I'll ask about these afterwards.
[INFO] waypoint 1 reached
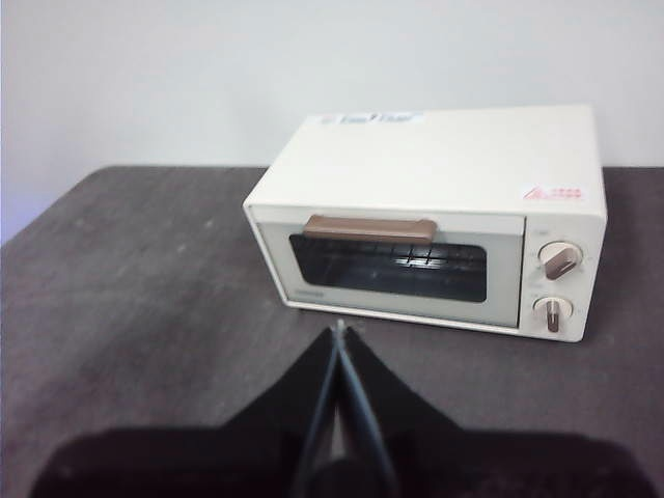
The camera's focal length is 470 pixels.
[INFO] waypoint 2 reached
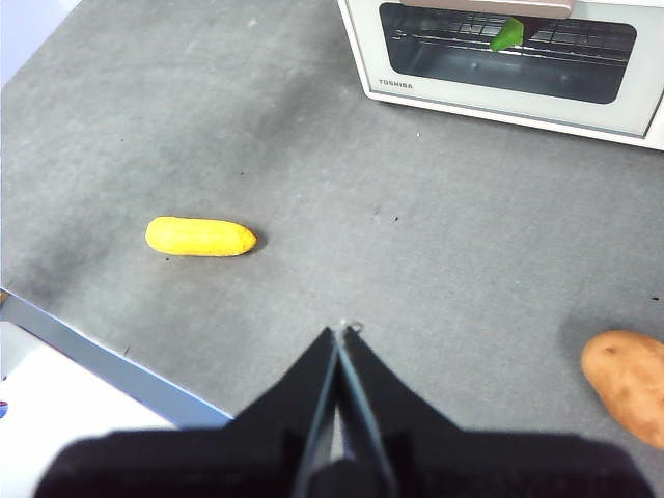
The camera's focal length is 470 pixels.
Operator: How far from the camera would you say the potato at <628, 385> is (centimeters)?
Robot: 34.0 cm.
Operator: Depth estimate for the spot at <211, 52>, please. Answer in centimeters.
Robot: 71.8 cm.
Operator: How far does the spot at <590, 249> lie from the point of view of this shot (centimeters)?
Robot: 44.4 cm.
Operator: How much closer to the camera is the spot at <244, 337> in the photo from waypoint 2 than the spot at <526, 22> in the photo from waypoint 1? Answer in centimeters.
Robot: 16.0 cm.
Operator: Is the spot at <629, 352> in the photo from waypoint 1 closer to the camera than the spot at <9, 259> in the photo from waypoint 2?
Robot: Yep.
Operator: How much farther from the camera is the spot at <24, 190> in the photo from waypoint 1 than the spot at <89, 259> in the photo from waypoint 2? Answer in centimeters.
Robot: 68.5 cm.
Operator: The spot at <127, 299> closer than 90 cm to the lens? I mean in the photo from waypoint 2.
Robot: Yep.
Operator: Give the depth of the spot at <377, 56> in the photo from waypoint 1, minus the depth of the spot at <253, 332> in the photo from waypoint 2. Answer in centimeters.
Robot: 25.9 cm.
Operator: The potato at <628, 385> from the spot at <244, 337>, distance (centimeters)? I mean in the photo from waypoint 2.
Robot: 34.5 cm.
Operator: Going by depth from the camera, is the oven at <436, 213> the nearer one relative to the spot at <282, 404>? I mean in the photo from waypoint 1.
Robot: Nope.
